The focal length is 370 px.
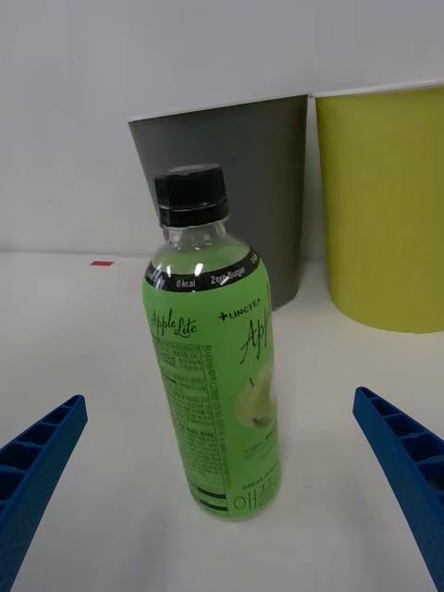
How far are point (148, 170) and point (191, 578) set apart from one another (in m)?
0.346

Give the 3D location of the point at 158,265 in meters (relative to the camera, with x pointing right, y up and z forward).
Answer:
(-0.026, 0.015, 0.161)

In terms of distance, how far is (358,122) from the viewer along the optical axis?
0.298 meters

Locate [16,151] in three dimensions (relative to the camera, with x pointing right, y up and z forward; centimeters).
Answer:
(-37.0, 27.0, 65.8)

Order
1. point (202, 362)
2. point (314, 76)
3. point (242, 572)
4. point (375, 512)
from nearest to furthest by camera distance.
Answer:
point (202, 362) < point (242, 572) < point (375, 512) < point (314, 76)

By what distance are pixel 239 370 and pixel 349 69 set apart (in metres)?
0.432

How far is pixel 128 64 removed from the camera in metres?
0.515

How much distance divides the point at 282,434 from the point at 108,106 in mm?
535

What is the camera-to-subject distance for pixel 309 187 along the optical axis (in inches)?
20.36

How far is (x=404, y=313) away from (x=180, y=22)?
454mm

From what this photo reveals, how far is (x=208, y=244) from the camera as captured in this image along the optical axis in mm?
158

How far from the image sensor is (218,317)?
15.4cm

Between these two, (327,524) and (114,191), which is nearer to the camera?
(327,524)

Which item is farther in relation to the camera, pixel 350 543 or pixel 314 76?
pixel 314 76

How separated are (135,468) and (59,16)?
607 millimetres

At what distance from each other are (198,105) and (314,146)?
0.173 m

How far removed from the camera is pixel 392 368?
1.083 ft

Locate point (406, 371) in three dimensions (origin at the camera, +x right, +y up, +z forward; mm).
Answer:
(170, -65, 325)

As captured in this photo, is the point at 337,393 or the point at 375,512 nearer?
the point at 375,512

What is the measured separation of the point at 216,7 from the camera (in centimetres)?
44.6

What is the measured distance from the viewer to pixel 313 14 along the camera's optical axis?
41.8cm

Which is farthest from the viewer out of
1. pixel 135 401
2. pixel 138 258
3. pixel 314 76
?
pixel 138 258

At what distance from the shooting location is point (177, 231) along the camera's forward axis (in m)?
0.155
